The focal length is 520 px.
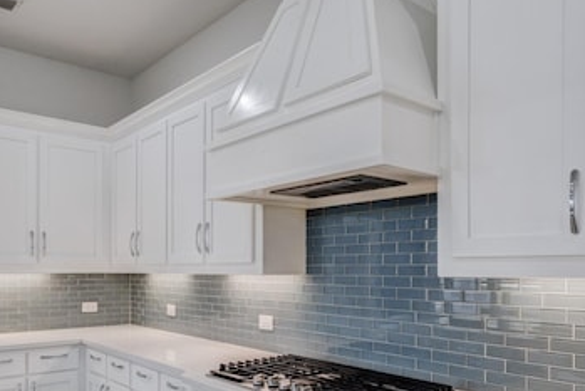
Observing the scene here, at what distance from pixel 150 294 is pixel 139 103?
5.43 feet

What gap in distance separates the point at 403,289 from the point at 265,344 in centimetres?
105

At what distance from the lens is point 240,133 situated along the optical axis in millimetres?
2282

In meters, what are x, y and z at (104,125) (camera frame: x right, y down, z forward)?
(-1.62, -0.59, 4.48)

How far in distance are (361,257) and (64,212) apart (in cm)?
236

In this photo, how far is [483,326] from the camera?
202 cm

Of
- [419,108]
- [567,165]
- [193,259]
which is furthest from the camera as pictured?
[193,259]

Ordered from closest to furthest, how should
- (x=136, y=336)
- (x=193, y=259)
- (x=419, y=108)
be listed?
(x=419, y=108) → (x=193, y=259) → (x=136, y=336)

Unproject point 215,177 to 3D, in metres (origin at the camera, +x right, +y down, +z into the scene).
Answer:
(-0.37, -0.08, 2.45)

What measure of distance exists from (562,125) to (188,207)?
2087 mm

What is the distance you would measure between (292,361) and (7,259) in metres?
2.17

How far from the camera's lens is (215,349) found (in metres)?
3.06

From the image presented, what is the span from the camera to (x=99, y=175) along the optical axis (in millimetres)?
3959

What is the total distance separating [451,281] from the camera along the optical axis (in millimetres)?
2137

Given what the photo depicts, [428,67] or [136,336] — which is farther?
[136,336]

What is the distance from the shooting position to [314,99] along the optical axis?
1.99 m

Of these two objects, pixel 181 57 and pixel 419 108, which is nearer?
pixel 419 108

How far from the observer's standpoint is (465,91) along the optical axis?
182 cm

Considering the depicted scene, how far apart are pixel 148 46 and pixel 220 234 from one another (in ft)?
6.33

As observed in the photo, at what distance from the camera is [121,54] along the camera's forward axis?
4.18 m

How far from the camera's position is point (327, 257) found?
107 inches

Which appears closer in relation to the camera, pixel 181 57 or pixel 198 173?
pixel 198 173

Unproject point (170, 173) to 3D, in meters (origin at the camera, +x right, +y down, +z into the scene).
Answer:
(-0.78, -0.13, 3.28)
